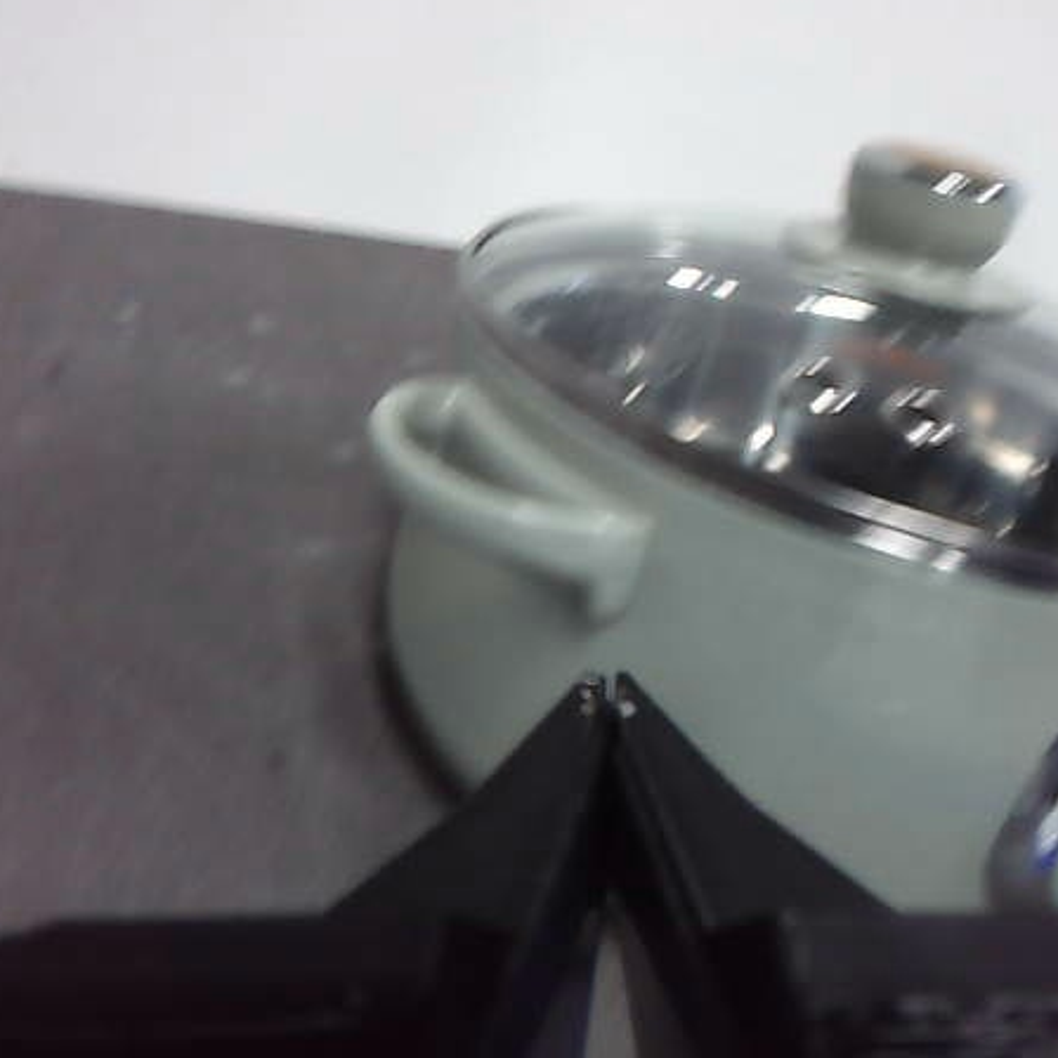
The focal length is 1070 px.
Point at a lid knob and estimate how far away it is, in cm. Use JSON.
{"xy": [931, 206], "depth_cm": 27.0}
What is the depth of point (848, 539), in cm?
21.7
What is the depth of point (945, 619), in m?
0.221
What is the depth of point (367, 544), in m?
0.416
